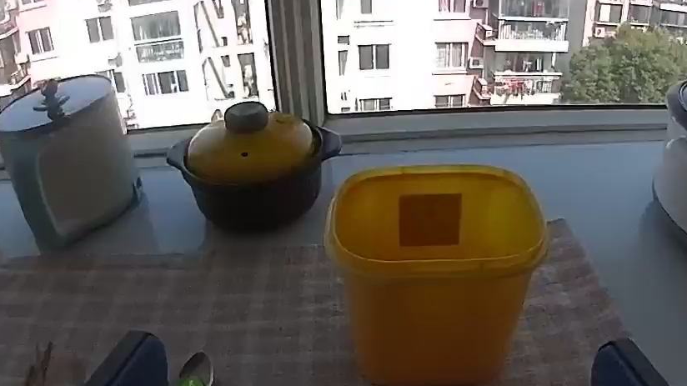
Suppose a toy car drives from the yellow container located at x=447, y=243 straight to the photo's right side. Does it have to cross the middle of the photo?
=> No.
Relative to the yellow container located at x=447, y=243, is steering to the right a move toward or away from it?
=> Toward.
